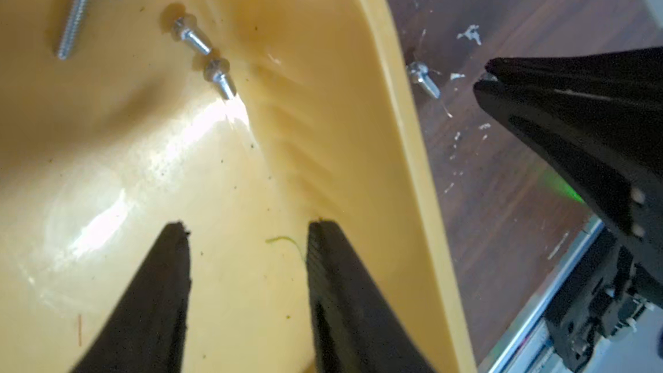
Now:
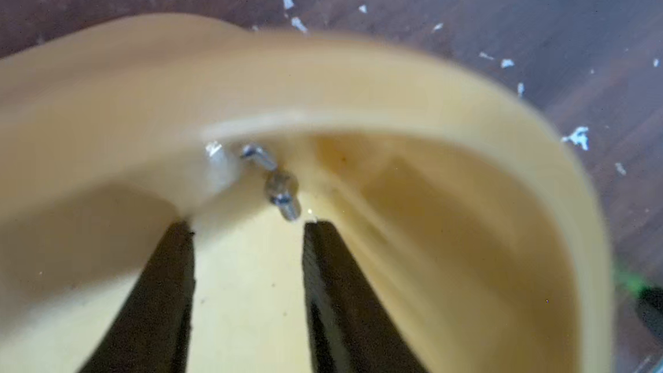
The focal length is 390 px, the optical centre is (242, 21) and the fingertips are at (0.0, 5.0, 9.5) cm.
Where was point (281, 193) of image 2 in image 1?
[217, 72]
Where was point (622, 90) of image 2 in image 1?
out of view
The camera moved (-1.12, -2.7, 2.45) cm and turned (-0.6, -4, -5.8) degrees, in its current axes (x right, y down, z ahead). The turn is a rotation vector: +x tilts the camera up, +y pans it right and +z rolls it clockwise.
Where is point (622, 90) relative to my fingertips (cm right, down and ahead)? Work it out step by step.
In image 1: out of view, so can't triangulate
Estimated depth ~ 15.3 cm
Right of the camera ~ 14.9 cm
Down from the camera ~ 2.5 cm
From the fingertips = (right, down, depth) - fingertips = (14.9, 2.5, 15.3) - (0.0, 5.0, 9.5) = (14.9, -2.5, 5.8) cm
If I closed now, would that point be between the fingertips? no
